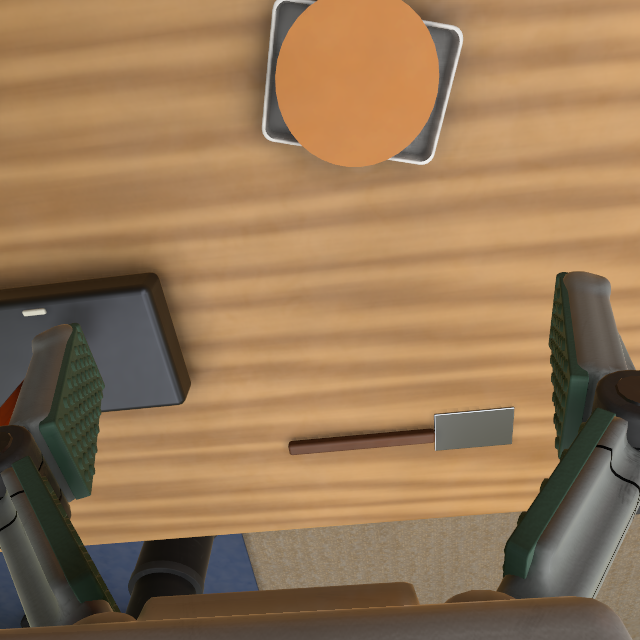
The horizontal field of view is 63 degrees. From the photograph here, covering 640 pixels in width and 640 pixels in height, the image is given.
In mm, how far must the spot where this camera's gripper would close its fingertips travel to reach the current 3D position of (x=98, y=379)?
69

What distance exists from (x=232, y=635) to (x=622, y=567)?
234.7 cm

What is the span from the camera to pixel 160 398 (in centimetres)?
53.2

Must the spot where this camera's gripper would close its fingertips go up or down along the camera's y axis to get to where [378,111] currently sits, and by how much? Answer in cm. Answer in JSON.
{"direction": "up", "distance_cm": 16.0}

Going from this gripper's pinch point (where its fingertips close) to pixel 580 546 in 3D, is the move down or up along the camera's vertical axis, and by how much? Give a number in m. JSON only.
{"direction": "down", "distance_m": 0.032}

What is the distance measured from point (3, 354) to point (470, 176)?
0.47m

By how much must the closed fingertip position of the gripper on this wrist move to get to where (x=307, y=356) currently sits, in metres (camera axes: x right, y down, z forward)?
(-0.012, 0.035, 0.395)

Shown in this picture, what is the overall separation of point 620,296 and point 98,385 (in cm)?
51.2

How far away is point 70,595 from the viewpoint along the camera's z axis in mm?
81

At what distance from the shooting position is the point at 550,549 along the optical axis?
0.247 ft

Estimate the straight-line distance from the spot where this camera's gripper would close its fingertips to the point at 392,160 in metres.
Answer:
0.30

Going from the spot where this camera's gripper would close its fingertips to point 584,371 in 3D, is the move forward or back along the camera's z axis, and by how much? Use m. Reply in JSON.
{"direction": "back", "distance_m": 0.050}

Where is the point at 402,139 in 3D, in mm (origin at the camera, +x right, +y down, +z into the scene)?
(64, -139, 401)

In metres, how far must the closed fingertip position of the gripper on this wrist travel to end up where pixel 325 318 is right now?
0.37

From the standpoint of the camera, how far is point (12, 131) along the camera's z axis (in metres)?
0.44

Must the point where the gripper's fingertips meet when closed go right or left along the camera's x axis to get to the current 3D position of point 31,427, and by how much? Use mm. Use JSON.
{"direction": "left", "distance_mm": 62}

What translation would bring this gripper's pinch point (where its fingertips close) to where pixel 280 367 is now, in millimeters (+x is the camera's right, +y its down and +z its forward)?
(-41, 48, 402)

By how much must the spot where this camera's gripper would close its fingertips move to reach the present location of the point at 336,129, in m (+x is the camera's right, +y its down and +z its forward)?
(0.014, -0.149, 0.240)

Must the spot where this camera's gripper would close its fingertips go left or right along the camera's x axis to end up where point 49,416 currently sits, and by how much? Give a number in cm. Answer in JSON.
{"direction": "left", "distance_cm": 6.0}

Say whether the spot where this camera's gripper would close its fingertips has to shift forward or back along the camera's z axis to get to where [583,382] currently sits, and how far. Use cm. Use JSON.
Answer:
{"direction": "back", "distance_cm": 5.2}
